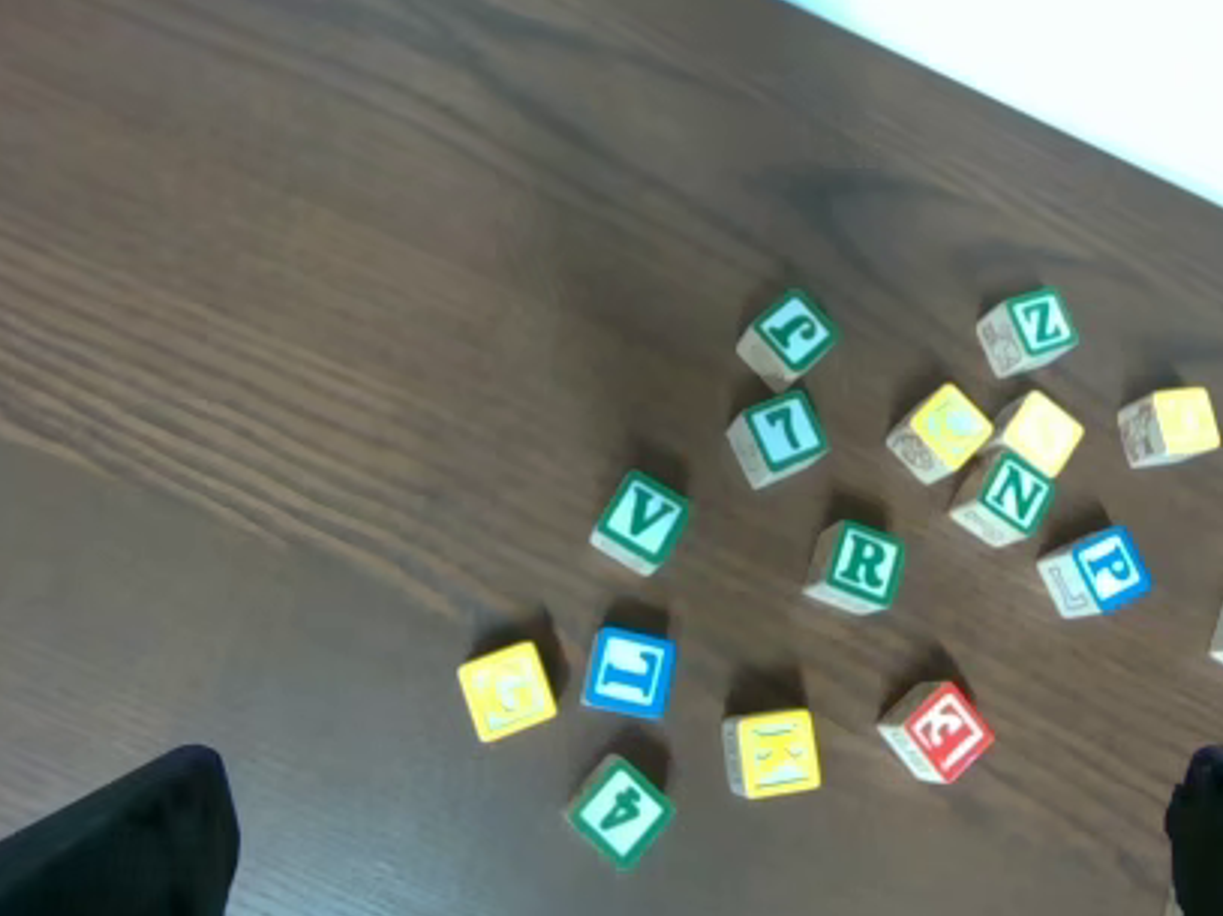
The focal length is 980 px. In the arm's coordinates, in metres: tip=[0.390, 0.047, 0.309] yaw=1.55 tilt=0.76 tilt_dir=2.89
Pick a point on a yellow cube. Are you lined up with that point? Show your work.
Yellow cube: at (503, 680)
Going straight down, the gripper lands at: (529, 753)
Gap right in the picture ~ -0.013 m
Gap up in the picture ~ 0.027 m
Picture right, in the arm's axes = (cos(yaw), sin(yaw)) = (cos(1.55), sin(1.55)) = (0.021, 1.000)
Picture up, in the arm's axes = (-sin(yaw), cos(yaw)) = (-1.000, 0.021)
Move = gap right * picture right + gap up * picture up = -0.013 * (0.021, 1.000) + 0.027 * (-1.000, 0.021) = (-0.027, -0.012) m
Target = tip + move = (0.390, 0.047) + (-0.027, -0.012) = (0.363, 0.035) m
Length of the move = sqrt((-0.027)**2 + (-0.012)**2) = 0.030 m
Lined up (within 0.02 m)? 0.030 >= 0.02, so no
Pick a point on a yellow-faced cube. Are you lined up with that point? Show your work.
Yellow-faced cube: at (939, 433)
Going straight down, the gripper lands at: (529, 753)
Gap right in the picture ~ 0.168 m
Gap up in the picture ~ 0.136 m
Picture right, in the arm's axes = (cos(yaw), sin(yaw)) = (cos(1.55), sin(1.55)) = (0.021, 1.000)
Picture up, in the arm's axes = (-sin(yaw), cos(yaw)) = (-1.000, 0.021)
Move = gap right * picture right + gap up * picture up = 0.168 * (0.021, 1.000) + 0.136 * (-1.000, 0.021) = (-0.132, 0.171) m
Target = tip + move = (0.390, 0.047) + (-0.132, 0.171) = (0.258, 0.218) m
Length of the move = sqrt((-0.132)**2 + 0.171**2) = 0.216 m
Lined up (within 0.02 m)? 0.216 >= 0.02, so no
